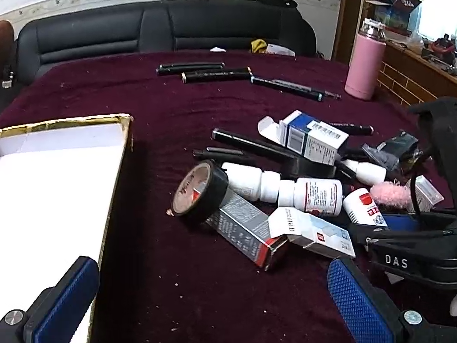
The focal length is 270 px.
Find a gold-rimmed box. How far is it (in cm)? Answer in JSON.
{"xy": [55, 123], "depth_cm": 31.9}
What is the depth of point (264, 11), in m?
1.347
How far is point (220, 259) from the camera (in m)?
0.226
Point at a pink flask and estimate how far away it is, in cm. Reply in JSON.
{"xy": [366, 63], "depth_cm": 46.8}
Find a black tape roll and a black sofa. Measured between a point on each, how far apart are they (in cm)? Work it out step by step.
Black tape roll: pixel (202, 195), depth ≈ 23.5 cm
Black sofa: pixel (165, 28), depth ≈ 129.0 cm
Difference across the image ≈ 87.9 cm
Depth difference = 129.0 - 23.5 = 105.5 cm
Distance = √(difference across the image² + depth difference²) = √(87.9² + 105.5²) = 137.3 cm
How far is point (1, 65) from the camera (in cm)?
116.7
